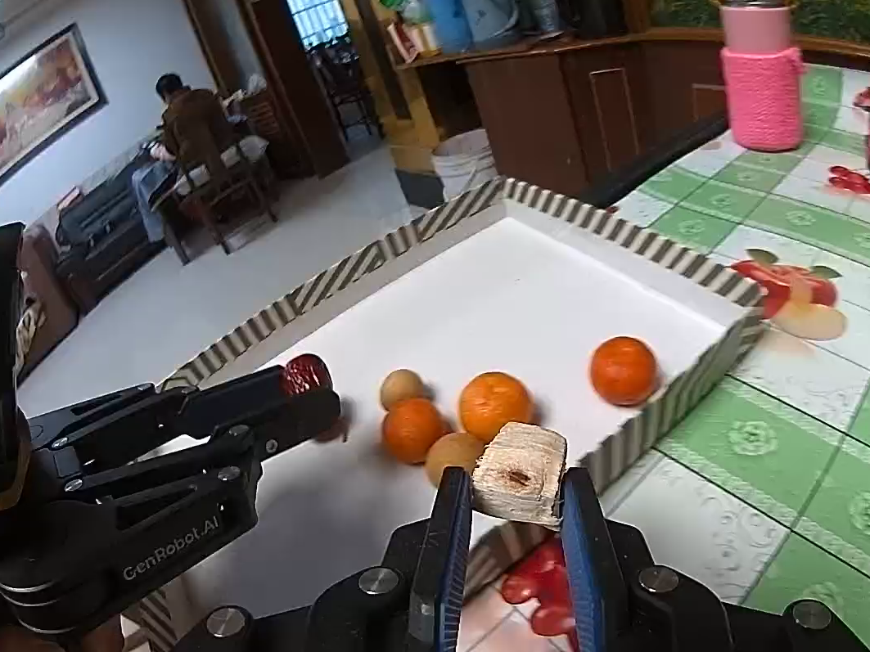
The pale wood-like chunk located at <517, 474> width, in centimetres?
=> 2.0
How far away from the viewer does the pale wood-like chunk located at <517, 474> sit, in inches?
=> 4.4
